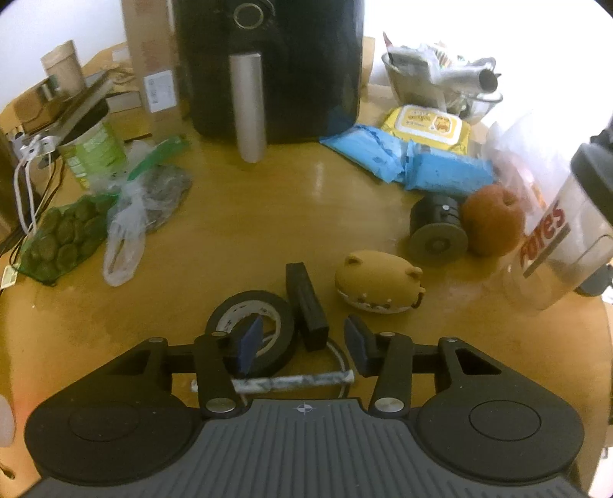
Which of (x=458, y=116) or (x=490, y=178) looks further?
(x=458, y=116)

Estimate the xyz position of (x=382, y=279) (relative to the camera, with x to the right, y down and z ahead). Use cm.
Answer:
(5.8, 1.8, 20.5)

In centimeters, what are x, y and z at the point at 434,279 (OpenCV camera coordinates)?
(12.8, 2.3, 26.0)

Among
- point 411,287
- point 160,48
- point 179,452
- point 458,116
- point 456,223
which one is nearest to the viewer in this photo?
point 179,452

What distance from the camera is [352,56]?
0.980 feet

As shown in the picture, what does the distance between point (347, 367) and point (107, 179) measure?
37.5 cm

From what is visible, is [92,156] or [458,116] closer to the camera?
[92,156]

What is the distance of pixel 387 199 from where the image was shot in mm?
321

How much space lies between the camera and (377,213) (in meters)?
0.308

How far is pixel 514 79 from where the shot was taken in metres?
0.370

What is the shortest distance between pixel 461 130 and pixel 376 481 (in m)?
0.430

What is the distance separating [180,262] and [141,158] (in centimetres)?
18.1

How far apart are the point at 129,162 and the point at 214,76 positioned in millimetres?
170

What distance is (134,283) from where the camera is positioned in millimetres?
258

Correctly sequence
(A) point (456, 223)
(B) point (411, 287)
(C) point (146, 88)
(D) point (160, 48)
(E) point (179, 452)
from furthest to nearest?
(C) point (146, 88) > (D) point (160, 48) > (A) point (456, 223) > (B) point (411, 287) > (E) point (179, 452)

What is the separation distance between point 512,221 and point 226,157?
0.360m

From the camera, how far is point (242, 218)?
0.305 m

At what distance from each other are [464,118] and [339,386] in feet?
1.391

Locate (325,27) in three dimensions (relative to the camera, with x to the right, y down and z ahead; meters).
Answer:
(0.025, -0.263, 0.249)

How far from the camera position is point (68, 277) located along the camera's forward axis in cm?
26.0

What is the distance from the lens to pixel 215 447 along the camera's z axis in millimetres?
43

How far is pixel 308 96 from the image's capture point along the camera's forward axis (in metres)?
0.322

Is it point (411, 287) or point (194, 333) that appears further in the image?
point (194, 333)
